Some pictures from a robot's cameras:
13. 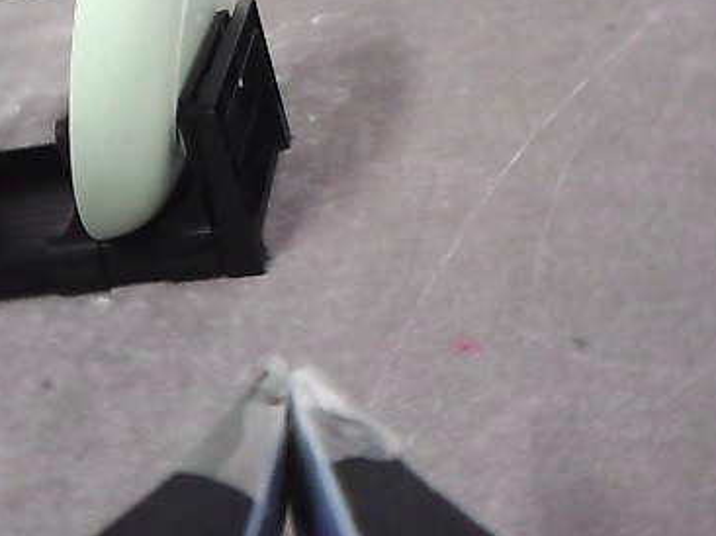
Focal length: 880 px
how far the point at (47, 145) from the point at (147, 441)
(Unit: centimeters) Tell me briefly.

Close to 22.0 centimetres.

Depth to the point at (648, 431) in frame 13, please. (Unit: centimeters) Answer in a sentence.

The camera is 27.0 centimetres from the point at (648, 431) in frame 13.

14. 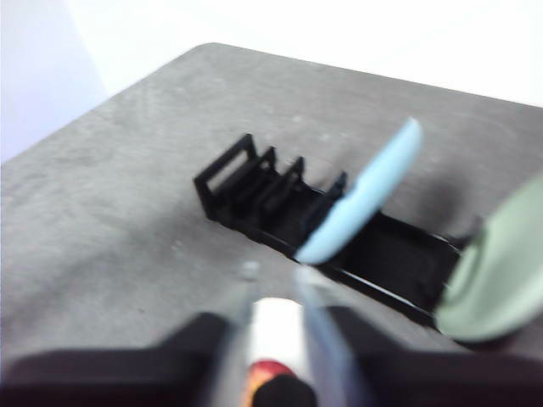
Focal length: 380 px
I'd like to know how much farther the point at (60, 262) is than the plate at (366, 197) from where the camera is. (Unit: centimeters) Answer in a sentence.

That's about 20.8 centimetres.

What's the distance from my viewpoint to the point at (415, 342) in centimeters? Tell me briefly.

Maybe 40.1 centimetres.

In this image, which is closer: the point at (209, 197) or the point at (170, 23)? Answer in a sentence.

The point at (209, 197) is in front.

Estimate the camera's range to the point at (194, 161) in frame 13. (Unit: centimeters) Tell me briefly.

33.8 centimetres, roughly.

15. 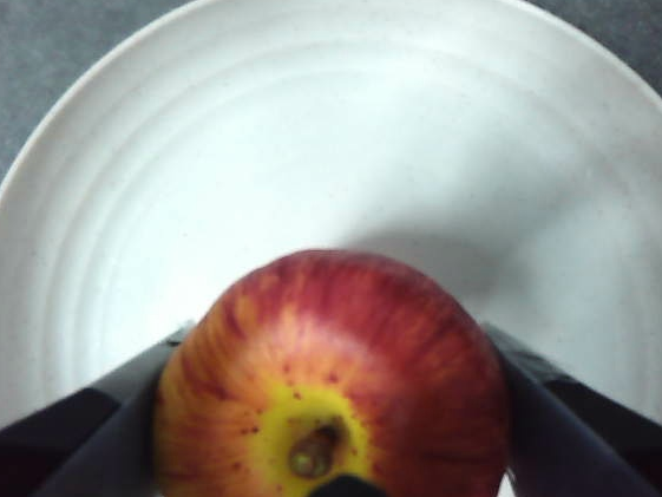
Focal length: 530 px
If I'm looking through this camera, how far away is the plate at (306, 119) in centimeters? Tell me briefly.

Somewhere near 15.1 centimetres.

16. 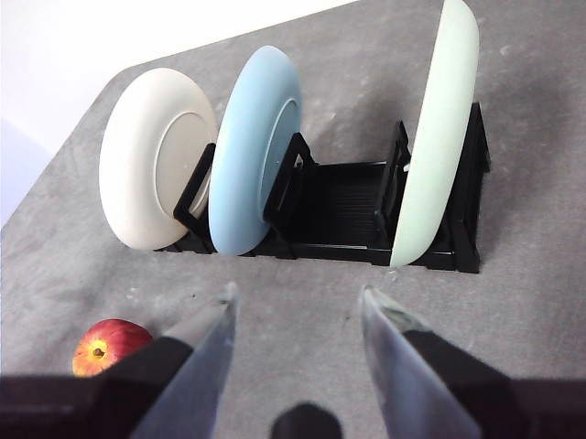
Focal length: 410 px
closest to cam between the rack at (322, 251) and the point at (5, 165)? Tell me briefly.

Going with the rack at (322, 251).

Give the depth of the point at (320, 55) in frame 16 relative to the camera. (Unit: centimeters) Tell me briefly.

62.6 centimetres or so.

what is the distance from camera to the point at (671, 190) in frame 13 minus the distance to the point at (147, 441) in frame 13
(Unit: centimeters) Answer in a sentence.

The point at (671, 190) in frame 13 is 5.8 centimetres farther back.

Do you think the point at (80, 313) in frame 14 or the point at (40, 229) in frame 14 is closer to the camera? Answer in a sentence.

Pretty sure it's the point at (80, 313) in frame 14.

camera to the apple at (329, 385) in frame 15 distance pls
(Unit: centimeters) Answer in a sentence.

It's roughly 8.5 centimetres from the lens.

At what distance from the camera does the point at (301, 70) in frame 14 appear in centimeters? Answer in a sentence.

I'd estimate 83.3 centimetres.

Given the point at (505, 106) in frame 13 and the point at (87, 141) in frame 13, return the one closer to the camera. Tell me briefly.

Going with the point at (87, 141) in frame 13.

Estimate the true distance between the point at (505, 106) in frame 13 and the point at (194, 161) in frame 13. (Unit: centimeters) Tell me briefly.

~17.3 centimetres

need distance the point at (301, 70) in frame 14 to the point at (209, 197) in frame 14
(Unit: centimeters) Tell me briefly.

About 43.7 centimetres, straight-line.

